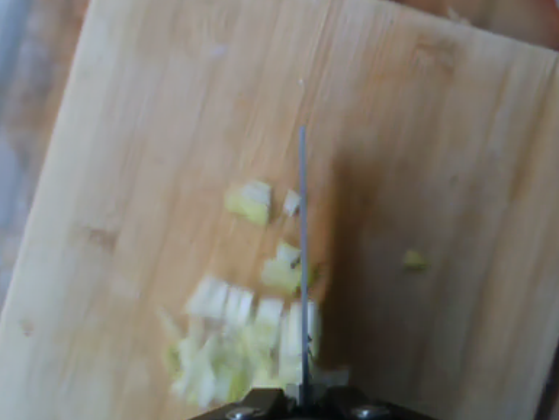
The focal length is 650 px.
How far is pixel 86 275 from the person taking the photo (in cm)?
28.8

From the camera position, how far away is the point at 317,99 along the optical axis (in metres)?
0.281

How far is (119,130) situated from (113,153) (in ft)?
0.033

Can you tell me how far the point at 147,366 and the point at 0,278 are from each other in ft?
0.266

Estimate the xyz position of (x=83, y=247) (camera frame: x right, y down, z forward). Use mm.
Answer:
(-84, 16, 288)

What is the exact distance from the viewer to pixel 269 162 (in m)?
0.283

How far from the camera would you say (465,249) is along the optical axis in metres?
0.282

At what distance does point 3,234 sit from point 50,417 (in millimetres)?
85

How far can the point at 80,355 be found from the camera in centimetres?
29.0

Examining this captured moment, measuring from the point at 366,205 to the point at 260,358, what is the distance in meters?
0.081

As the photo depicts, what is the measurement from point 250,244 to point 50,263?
8.6cm

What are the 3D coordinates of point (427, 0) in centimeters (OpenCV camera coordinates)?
(6.7, -9.4, 29.4)

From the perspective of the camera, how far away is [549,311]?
11.10 inches

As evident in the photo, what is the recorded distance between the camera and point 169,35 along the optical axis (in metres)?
0.282

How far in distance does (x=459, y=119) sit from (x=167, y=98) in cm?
12.5

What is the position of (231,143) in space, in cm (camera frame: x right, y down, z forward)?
(-2.0, -2.9, 28.3)

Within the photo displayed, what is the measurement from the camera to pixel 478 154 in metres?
0.280

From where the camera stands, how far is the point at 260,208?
0.284 metres
